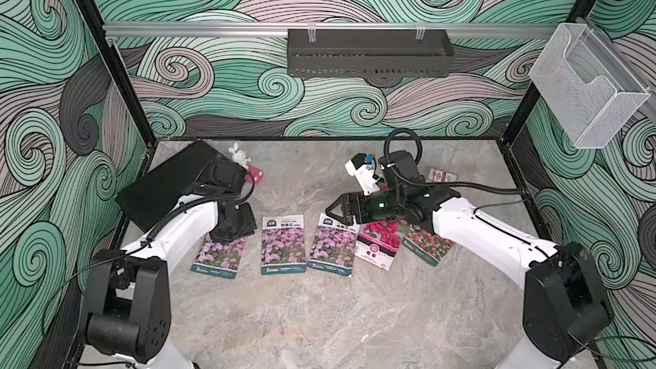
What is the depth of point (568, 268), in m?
0.505
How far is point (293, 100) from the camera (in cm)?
116.9
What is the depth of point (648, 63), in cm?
76.1
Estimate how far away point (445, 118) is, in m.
1.225
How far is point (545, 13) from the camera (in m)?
0.959
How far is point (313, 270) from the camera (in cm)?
93.6
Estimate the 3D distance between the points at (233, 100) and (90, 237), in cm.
54.6
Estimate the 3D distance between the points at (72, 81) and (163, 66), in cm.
24.8
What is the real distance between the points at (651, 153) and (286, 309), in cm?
83.1
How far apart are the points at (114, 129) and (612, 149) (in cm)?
126.6
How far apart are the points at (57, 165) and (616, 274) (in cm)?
126.6
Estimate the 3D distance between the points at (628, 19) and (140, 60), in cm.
118.9
